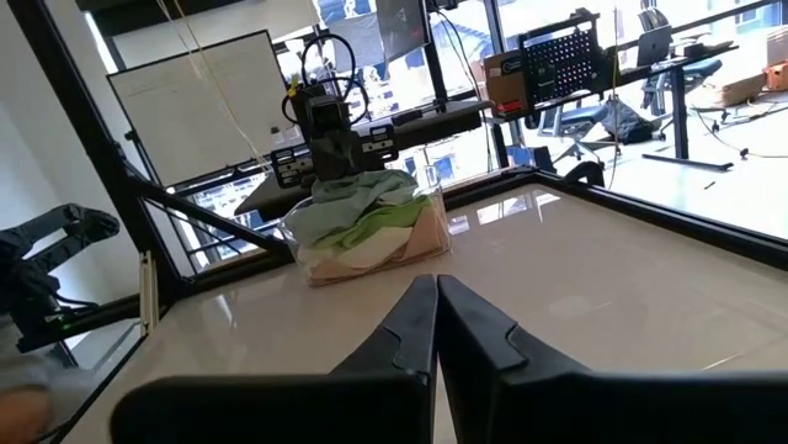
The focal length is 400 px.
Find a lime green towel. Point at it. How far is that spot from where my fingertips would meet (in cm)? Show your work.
Where the fingertips would meet: pixel (440, 292), depth ≈ 10.9 cm
Lime green towel: pixel (398, 216), depth ≈ 57.1 cm
Forward = object depth − fingertip depth = 57.1 − 10.9 = 46.2 cm
Right of the fingertips ≈ -1.5 cm
Down from the fingertips ≈ -3.0 cm
Distance = √(forward² + right² + down²) = √(46.2² + (-1.5)² + (-3.0)²) = 46.3 cm
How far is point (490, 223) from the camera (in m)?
0.652
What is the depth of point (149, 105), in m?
2.877
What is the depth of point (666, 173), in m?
2.963
